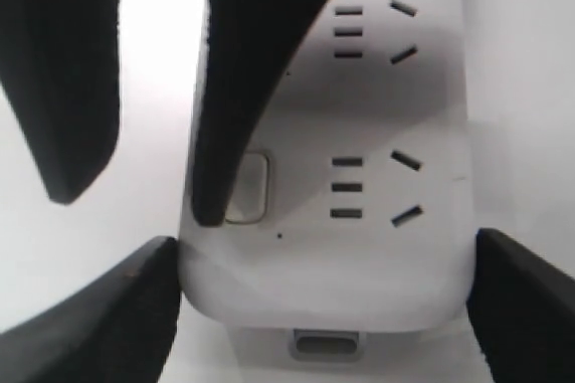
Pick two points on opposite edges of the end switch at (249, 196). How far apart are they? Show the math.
True size ≈ 1.7 cm
Opposite edges: (243, 223), (261, 152)
Size in pixels = √((261 - 243)² + (223 - 152)²) = 73 px
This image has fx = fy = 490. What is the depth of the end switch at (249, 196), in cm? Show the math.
Distance from the camera = focal length · true size / size in pixels = 490 · 1.7 / 73 = 11.4 cm
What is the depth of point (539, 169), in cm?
14.6
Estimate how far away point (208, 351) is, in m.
0.14
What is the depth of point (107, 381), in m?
0.07
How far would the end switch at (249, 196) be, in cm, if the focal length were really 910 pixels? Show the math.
Distance from the camera = focal length · true size / size in pixels = 910 · 1.7 / 73 = 21.2 cm
